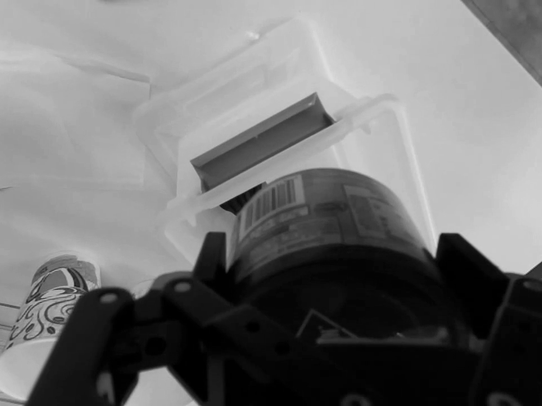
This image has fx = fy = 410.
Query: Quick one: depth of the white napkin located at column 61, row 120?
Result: around 318 mm
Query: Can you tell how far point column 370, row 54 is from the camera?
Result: around 356 mm
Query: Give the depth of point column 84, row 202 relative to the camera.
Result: around 368 mm
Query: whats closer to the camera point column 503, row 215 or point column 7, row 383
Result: point column 7, row 383
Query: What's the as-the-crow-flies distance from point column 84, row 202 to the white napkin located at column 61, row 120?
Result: around 82 mm
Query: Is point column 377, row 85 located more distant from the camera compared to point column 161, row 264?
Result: no
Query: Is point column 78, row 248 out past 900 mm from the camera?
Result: no
